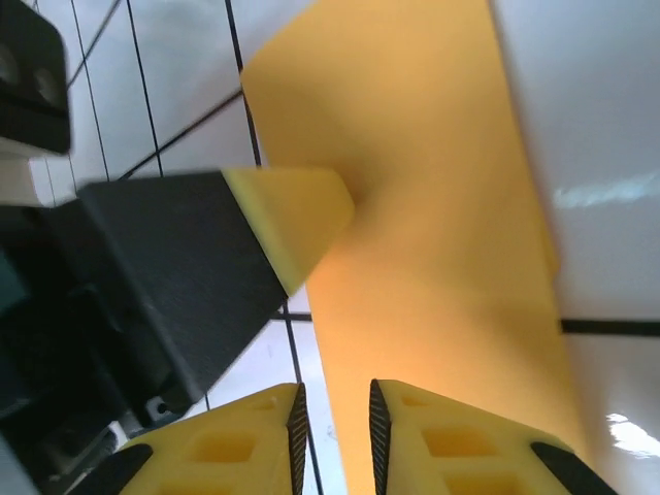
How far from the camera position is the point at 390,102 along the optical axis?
4.89 inches

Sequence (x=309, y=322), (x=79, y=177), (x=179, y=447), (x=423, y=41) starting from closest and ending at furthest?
1. (x=179, y=447)
2. (x=423, y=41)
3. (x=309, y=322)
4. (x=79, y=177)

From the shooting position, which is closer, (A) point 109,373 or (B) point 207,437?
(B) point 207,437

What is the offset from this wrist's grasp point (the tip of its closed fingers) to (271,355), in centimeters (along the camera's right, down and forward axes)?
(-3.0, 1.5, 10.0)

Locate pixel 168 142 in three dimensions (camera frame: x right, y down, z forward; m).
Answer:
(-0.093, -0.063, 0.234)

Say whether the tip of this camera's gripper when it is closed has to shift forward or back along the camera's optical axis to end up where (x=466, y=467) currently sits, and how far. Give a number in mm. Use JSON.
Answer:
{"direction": "back", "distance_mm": 36}

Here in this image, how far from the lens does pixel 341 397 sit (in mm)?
162

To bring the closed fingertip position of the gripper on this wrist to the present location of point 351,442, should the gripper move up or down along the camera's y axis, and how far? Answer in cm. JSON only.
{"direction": "down", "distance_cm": 4.2}

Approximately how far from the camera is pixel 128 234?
9.2 cm

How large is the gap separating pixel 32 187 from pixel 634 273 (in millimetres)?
658

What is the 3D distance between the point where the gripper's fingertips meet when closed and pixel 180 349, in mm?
38

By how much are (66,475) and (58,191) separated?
445 millimetres

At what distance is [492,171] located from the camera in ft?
0.347

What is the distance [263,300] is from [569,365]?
0.078 metres

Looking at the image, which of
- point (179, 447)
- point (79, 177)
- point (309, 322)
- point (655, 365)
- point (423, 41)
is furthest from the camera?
point (79, 177)

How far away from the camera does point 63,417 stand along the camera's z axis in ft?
0.304

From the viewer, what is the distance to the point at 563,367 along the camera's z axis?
3.97 inches

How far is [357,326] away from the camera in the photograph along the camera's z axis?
150mm

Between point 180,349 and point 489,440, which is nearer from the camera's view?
point 489,440

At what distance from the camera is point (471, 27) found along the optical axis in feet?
0.339

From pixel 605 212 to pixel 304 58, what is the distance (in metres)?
0.110

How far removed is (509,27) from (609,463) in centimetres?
10.8

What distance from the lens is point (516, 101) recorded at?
0.099 metres

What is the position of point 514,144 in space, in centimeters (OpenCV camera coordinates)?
(4.6, -2.7, 10.1)

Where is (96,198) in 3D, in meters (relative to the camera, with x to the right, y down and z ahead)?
(-0.052, -0.012, 0.090)

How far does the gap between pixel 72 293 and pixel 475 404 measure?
114 mm

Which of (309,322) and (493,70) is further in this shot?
(309,322)
